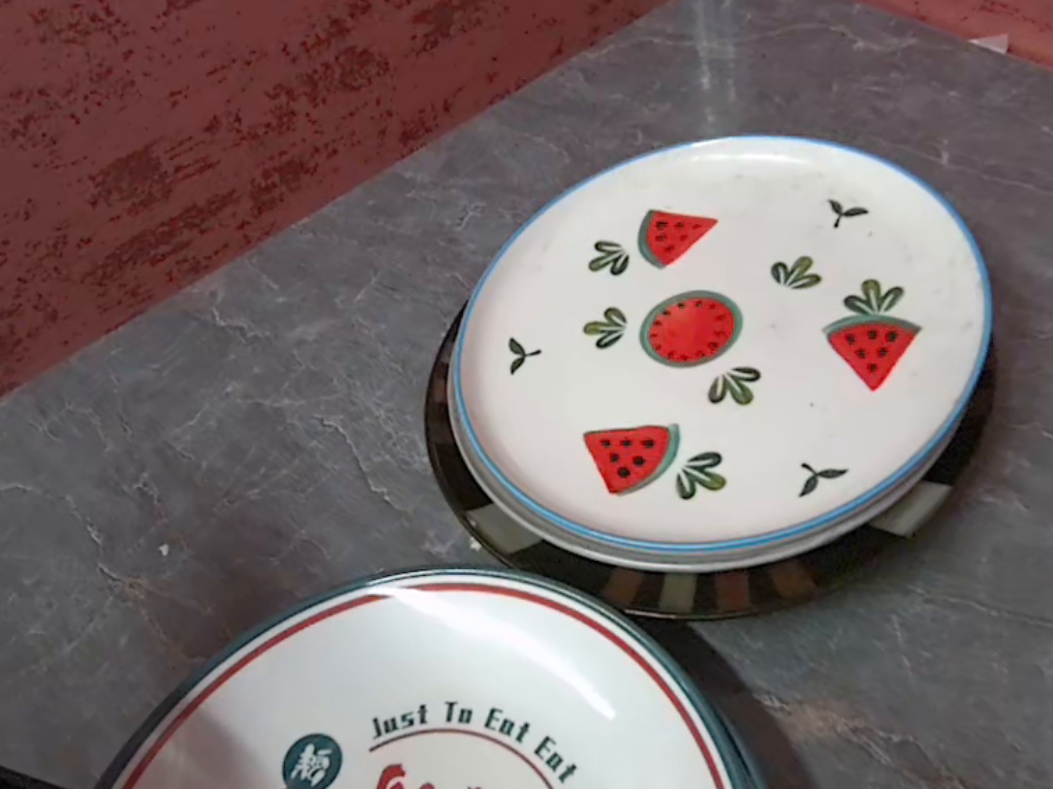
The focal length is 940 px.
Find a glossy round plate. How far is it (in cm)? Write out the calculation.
Location: (721, 333)
Endpoints: (456, 353), (984, 353)
Size in the image = 984 − 456 = 528 px
Actual size ≈ 20.2 cm
Distance from the camera = focal length × actual size ÷ size in the image = 940 × 20.2 ÷ 528 = 36.0 cm
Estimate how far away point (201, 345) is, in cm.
47.2
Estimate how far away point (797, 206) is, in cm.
40.7
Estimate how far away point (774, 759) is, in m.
0.297
